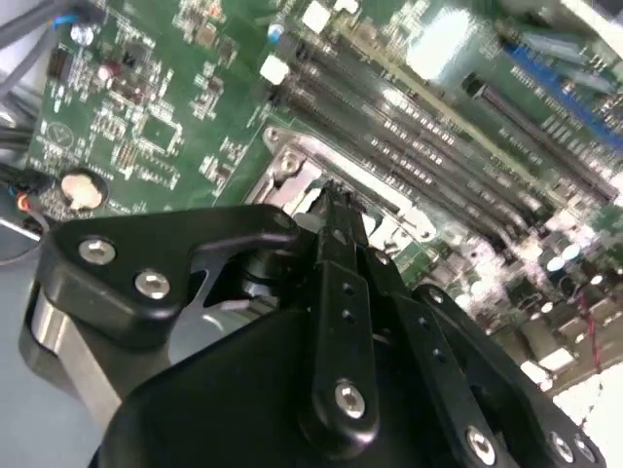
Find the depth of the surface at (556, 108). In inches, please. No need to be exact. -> Roughly 7 in.
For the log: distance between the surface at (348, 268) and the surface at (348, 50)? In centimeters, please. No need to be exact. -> Roughly 10 cm.
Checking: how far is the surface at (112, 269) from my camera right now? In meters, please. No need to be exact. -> Roughly 0.07 m.
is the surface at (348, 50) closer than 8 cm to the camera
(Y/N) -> N.
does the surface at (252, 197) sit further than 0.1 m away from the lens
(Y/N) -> Y.
